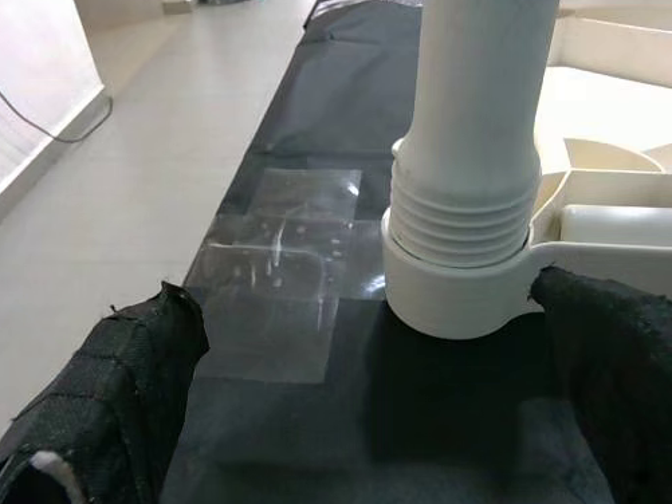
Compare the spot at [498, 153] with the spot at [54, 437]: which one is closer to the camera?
the spot at [54, 437]
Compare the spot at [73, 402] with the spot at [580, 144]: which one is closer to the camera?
the spot at [73, 402]
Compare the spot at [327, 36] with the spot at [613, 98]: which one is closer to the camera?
the spot at [613, 98]
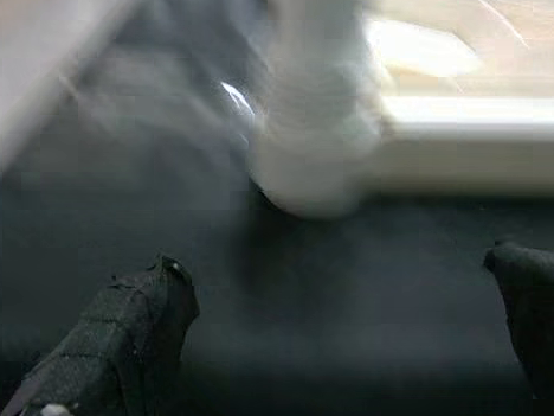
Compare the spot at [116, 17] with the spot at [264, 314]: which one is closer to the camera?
the spot at [264, 314]
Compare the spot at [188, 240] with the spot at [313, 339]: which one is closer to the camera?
the spot at [313, 339]
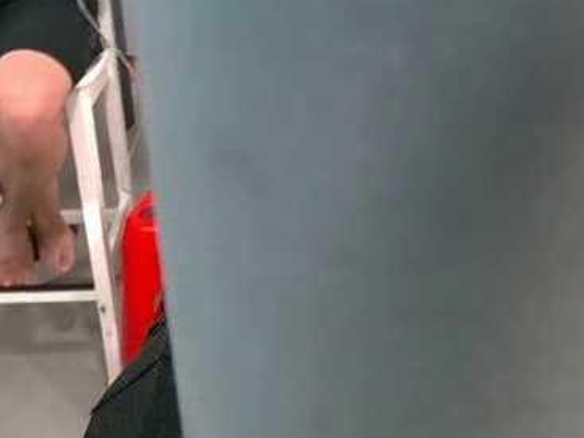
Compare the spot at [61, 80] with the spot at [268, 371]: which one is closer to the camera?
the spot at [268, 371]
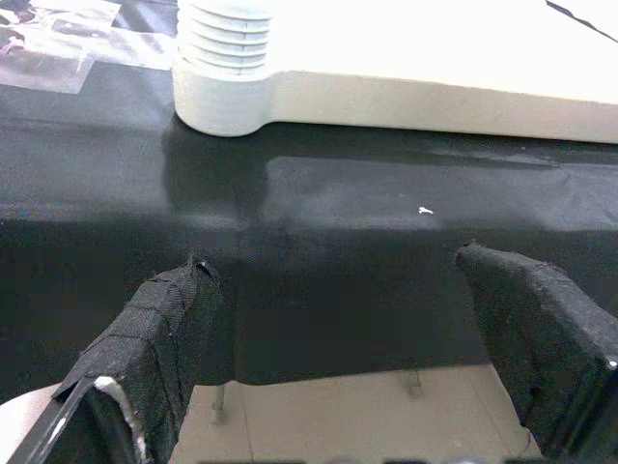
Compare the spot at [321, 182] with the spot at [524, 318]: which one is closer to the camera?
the spot at [524, 318]
